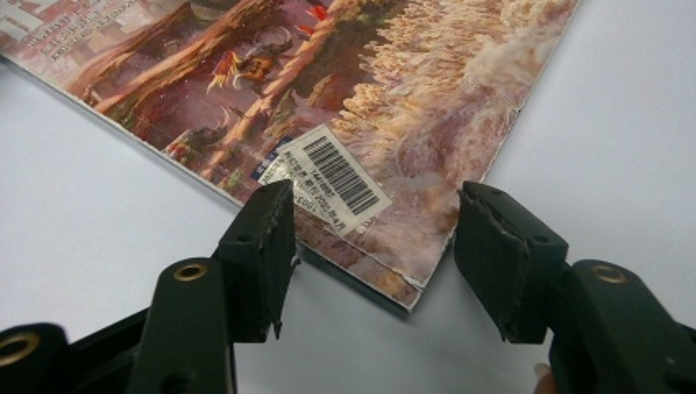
grip width for the barcode sticker (centimetres)	1.7
distance between the magazine at (x=329, y=82) and the barcode sticker at (x=337, y=176) (centimetres)	4.3
the magazine or the barcode sticker farther away	magazine
